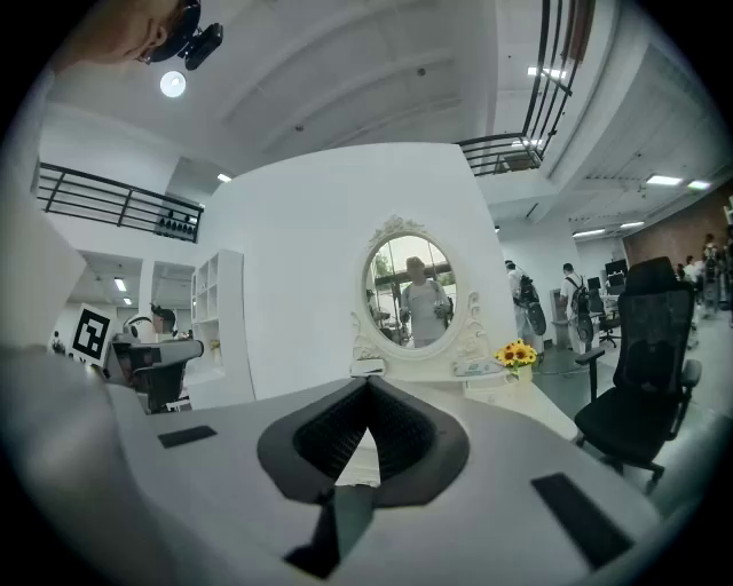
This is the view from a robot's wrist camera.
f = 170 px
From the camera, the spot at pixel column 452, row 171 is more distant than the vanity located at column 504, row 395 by 0.348 metres.
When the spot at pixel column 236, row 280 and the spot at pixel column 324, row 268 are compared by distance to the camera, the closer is the spot at pixel column 324, row 268.
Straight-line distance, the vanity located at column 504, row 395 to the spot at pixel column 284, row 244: 1.521 metres.
